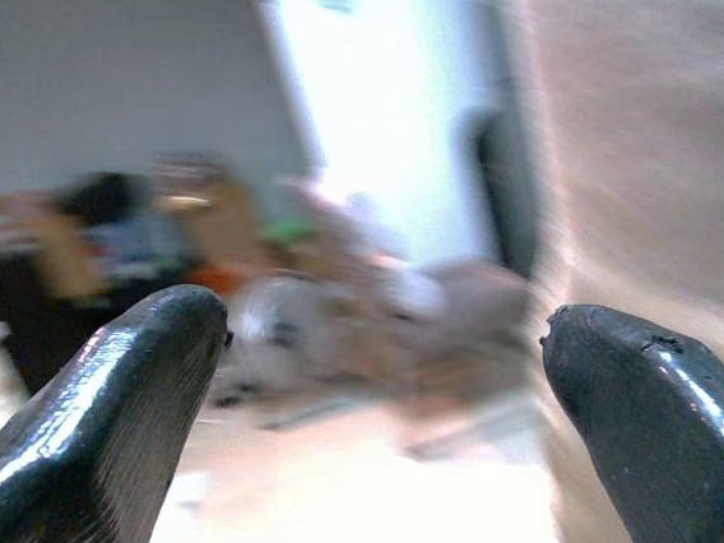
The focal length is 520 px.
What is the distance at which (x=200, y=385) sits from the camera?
94 millimetres

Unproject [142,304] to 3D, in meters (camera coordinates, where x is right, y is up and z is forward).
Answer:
(-0.036, -0.005, 0.083)

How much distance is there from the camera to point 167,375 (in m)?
0.076

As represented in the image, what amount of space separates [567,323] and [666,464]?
0.104ft

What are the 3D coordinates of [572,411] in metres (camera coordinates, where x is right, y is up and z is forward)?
(0.039, -0.026, 0.095)

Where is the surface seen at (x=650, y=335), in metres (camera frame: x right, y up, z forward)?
(0.042, -0.009, 0.076)

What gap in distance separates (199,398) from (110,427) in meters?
0.036

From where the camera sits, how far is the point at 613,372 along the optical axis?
8.0cm

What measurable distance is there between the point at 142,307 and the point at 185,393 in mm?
16

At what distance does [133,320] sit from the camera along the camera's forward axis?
0.074 meters

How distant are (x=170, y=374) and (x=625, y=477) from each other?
71 mm

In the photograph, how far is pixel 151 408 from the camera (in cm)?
7.0

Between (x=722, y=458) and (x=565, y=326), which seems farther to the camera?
(x=565, y=326)

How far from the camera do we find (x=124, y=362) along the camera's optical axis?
0.066 meters

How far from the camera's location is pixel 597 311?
3.62 inches

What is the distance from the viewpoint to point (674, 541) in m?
0.070

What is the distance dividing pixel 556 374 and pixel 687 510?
37mm

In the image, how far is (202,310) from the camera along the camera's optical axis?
0.091m

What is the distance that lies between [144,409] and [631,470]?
71 millimetres

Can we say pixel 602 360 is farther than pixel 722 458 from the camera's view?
Yes
